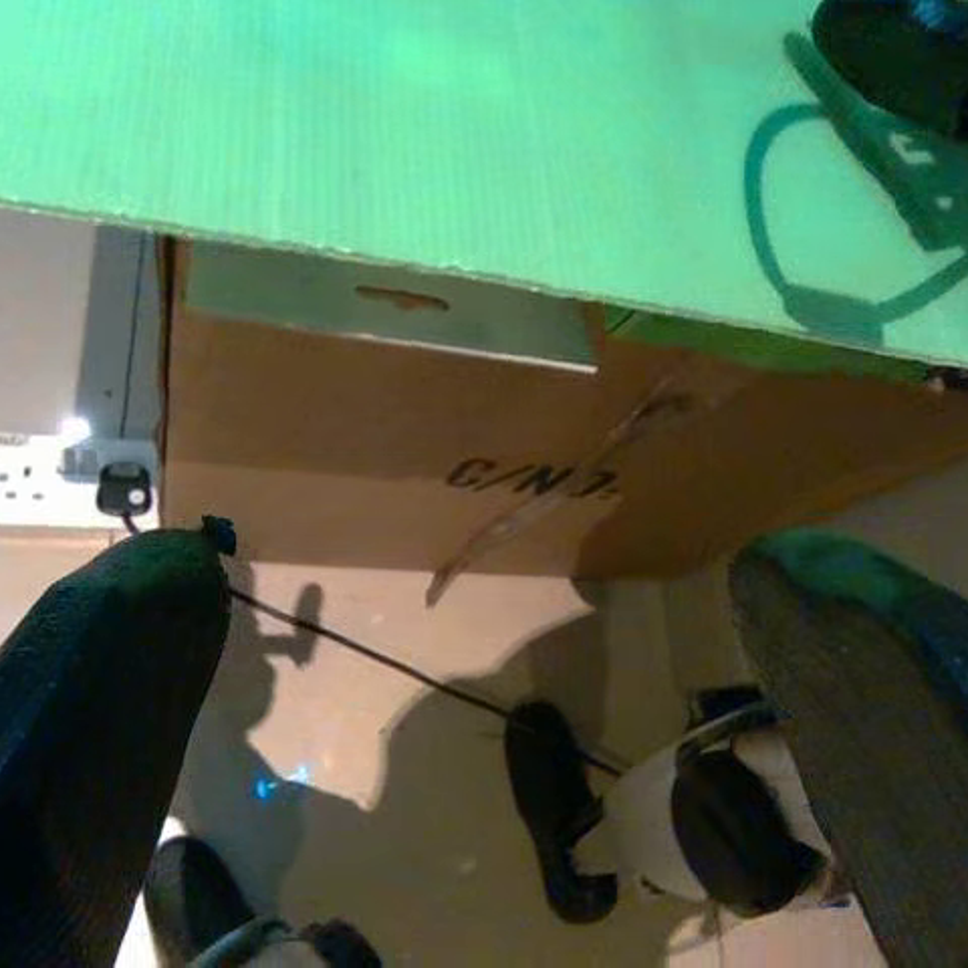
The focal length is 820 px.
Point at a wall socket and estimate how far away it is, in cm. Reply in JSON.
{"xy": [41, 489], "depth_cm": 67.2}
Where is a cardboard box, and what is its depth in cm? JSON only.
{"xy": [368, 452], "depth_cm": 49.1}
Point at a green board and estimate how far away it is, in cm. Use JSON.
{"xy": [624, 152], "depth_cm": 21.1}
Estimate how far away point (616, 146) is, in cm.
21.1
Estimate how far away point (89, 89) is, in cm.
16.5
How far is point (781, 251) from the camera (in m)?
0.22
